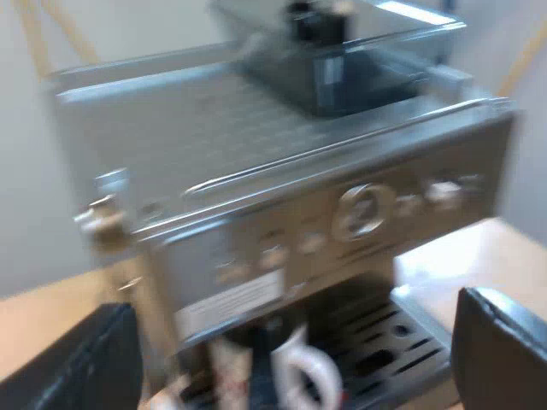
Query: how far is the espresso machine @ x=282, y=170 from the mug @ x=282, y=369 in real life
Result: 193 millimetres
Query: Is the mug @ x=282, y=369 in front of the espresso machine @ x=282, y=170, as seen from the camera? True or false?
Result: false
Query: Find the depth of the spot at pixel x=508, y=84.
Result: 1404 millimetres
Query: Which one is farther, camera-wise: the drip tray @ x=401, y=342 or the spot at pixel x=368, y=241?
Result: the drip tray @ x=401, y=342
Query: quick q: the spot at pixel x=76, y=127 farther from cam than the spot at pixel x=311, y=218? True or false?
Result: true
Query: How far back from the lens is the spot at pixel x=334, y=47?
Result: 357 millimetres
Query: What depth would a depth sensor at the camera report for the spot at pixel x=400, y=178?
Result: 354 millimetres
